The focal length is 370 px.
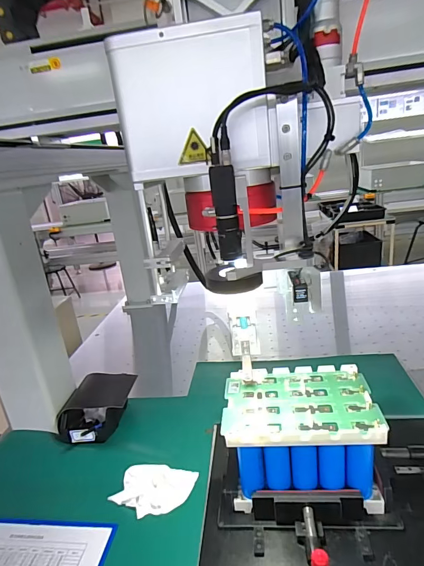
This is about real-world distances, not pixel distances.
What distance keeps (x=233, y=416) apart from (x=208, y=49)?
0.53 meters

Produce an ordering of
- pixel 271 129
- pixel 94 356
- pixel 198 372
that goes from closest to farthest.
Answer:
pixel 271 129, pixel 198 372, pixel 94 356

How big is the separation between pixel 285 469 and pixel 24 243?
661 millimetres

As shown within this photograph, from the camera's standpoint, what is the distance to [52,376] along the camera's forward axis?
80.8 cm

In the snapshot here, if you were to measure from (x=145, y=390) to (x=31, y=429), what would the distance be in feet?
2.71

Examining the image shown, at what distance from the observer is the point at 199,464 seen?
28.37 inches

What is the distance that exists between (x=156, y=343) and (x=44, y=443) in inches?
35.19

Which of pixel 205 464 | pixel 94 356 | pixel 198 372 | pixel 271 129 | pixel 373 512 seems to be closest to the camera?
pixel 271 129

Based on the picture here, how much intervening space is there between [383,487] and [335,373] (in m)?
0.19

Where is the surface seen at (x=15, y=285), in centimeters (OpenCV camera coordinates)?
(-39.0, 0.6, 72.5)

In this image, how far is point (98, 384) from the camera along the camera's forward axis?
0.89m

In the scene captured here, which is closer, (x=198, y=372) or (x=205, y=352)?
(x=198, y=372)

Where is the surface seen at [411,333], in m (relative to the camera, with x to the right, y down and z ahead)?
(0.590, 0.150, 1.084)

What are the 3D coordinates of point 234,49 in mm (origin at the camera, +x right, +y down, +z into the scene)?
(27, -277, 434)

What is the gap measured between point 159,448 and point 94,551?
0.746 feet

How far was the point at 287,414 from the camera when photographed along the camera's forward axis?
0.59 m

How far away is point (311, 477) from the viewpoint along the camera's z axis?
0.58m

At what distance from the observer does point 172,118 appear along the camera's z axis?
0.48m

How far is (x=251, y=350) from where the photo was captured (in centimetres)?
65.1

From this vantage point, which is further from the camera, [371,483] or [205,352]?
[205,352]

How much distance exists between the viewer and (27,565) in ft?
1.87

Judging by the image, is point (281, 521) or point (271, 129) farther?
point (281, 521)

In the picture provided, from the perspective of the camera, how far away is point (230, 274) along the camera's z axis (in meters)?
0.44
